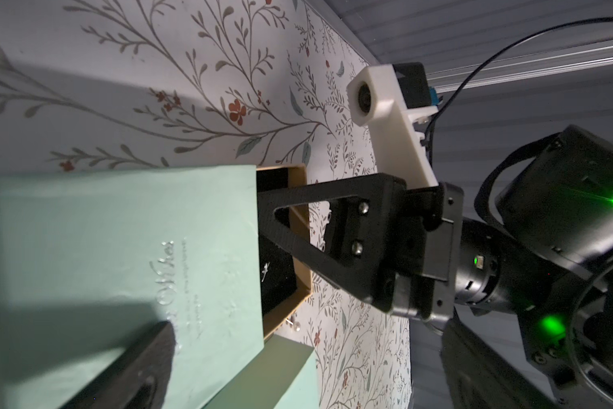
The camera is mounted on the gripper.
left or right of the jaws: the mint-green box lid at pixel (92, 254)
left
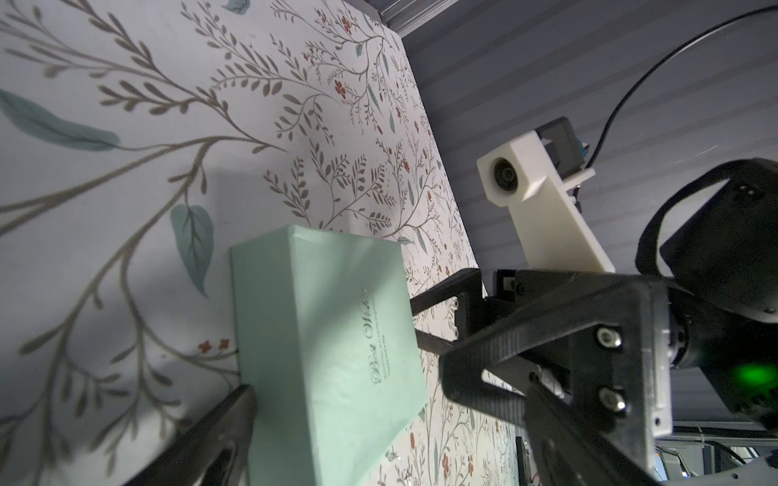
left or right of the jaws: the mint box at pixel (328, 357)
left
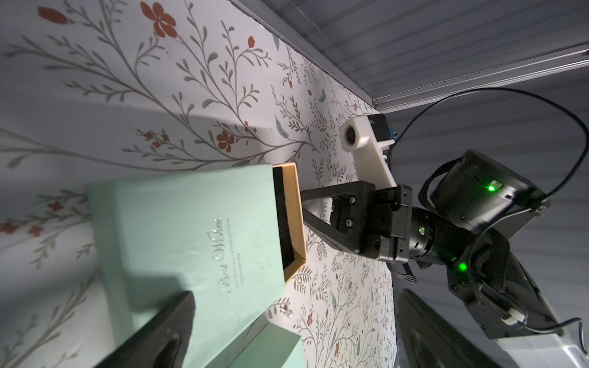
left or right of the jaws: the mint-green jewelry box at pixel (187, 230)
left
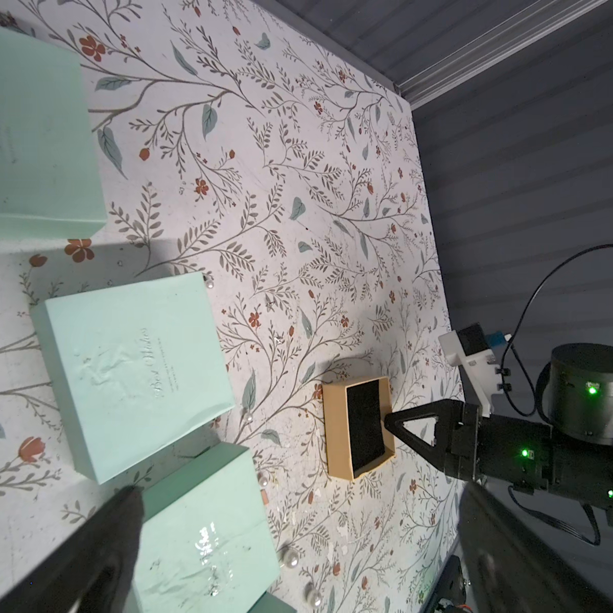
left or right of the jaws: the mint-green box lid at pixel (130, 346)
left
